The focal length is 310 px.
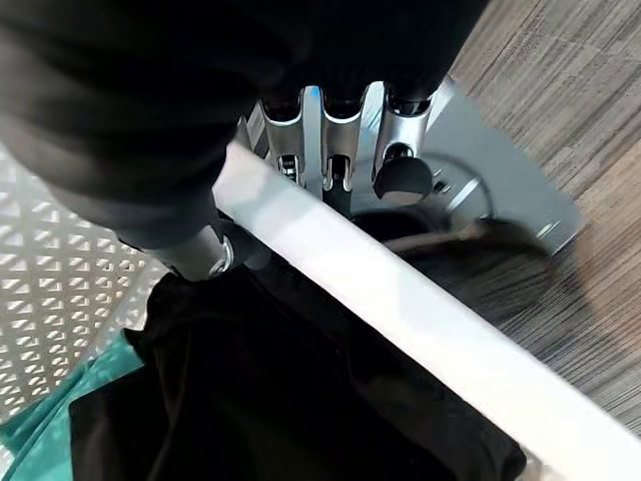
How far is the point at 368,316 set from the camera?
92 millimetres

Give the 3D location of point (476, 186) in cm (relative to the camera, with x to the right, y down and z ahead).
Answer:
(17.9, -7.2, 33.2)

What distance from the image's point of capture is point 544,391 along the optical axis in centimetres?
8.6

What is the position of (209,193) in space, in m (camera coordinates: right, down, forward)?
(-0.020, -0.013, 0.067)

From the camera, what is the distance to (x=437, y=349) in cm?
9.1

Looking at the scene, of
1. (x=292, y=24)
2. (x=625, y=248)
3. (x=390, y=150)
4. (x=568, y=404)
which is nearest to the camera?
(x=292, y=24)

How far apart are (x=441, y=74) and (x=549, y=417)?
0.314ft

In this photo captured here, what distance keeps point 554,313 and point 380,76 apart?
681 mm

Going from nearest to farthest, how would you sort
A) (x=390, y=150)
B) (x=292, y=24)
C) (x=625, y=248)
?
1. (x=292, y=24)
2. (x=390, y=150)
3. (x=625, y=248)

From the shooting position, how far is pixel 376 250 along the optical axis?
0.311 feet

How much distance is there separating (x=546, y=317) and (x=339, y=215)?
661 millimetres

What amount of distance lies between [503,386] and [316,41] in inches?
3.84

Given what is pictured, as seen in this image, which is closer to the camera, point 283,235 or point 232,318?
point 283,235

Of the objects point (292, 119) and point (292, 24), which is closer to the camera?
point (292, 24)

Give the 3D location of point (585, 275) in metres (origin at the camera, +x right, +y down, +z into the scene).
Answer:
(0.469, 0.033, 0.529)

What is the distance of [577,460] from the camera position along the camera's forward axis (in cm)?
9.3

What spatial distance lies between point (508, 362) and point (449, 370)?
1.6 centimetres

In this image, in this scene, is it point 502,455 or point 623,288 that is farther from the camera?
point 623,288

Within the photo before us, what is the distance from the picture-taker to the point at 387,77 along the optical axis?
0.254 feet

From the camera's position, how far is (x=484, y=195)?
1.129 ft

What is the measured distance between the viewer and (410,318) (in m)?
0.091

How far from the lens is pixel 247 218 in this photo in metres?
0.096

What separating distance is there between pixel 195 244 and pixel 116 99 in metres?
0.041
